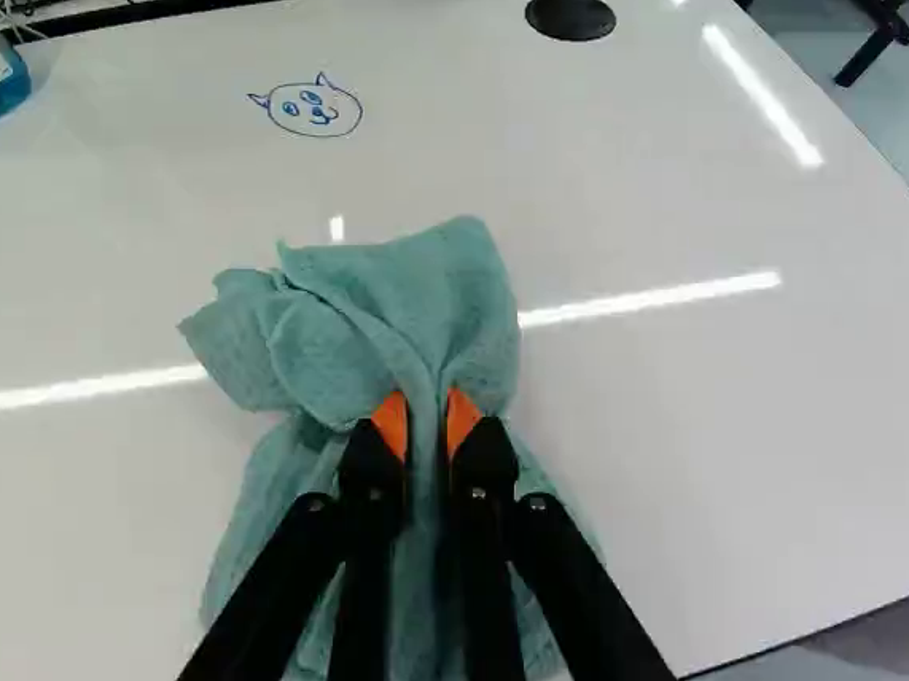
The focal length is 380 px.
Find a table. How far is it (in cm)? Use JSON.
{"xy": [664, 408], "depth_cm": 21.5}
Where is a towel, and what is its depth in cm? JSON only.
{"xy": [409, 287], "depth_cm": 19.0}
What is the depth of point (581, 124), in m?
0.31
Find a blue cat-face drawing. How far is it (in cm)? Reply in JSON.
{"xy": [316, 110], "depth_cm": 32.1}
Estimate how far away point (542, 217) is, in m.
0.27
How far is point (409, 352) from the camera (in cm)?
17.0
